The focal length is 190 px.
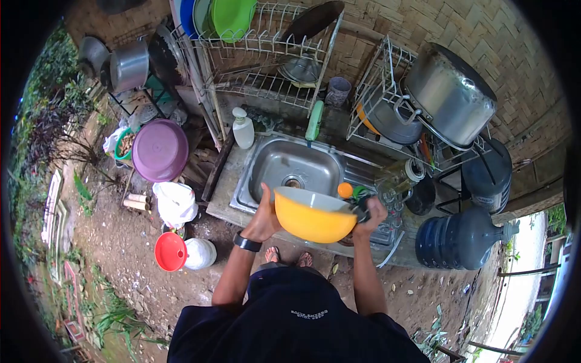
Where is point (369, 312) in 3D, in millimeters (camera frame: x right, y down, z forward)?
(184, 303, 347)

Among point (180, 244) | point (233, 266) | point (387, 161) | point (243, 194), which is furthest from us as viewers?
point (180, 244)

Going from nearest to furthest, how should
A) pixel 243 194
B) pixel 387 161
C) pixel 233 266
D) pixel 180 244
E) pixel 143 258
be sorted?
pixel 233 266
pixel 243 194
pixel 387 161
pixel 180 244
pixel 143 258

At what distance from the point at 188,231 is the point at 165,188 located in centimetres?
60.2

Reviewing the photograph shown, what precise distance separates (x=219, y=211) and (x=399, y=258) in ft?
2.749

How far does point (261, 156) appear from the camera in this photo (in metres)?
0.847

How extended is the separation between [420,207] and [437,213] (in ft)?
0.608

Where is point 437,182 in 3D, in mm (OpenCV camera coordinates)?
(832, -25, 838)

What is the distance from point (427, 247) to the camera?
2.109ft

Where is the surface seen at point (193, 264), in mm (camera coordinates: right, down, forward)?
(-721, 565, 1118)

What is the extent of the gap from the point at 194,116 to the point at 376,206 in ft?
4.208

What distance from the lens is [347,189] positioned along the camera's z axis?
76.2 centimetres

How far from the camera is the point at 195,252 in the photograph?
3.847 ft

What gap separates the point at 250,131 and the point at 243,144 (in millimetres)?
82

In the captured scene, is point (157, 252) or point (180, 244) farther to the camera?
point (180, 244)

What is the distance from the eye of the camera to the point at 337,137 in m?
0.852

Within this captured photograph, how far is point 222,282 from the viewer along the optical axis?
14.11 inches

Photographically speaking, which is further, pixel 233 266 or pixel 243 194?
pixel 243 194

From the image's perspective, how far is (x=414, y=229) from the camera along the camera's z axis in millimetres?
765

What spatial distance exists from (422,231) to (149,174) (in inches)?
59.60

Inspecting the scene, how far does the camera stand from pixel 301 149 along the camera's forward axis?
3.090 ft

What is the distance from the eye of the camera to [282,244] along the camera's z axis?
4.495 feet

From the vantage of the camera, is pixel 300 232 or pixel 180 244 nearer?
pixel 300 232
